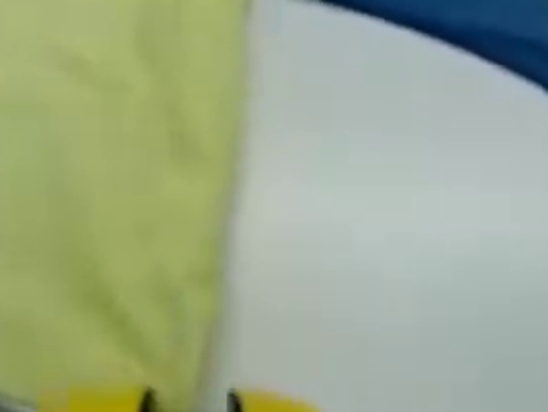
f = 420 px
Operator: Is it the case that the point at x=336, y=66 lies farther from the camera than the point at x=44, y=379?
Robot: yes
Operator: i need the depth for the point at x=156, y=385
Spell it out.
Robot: twelve centimetres
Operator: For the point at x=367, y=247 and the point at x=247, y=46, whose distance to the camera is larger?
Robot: the point at x=247, y=46
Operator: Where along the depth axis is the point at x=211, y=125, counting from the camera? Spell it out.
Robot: seventeen centimetres
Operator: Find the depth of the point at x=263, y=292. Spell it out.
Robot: fourteen centimetres
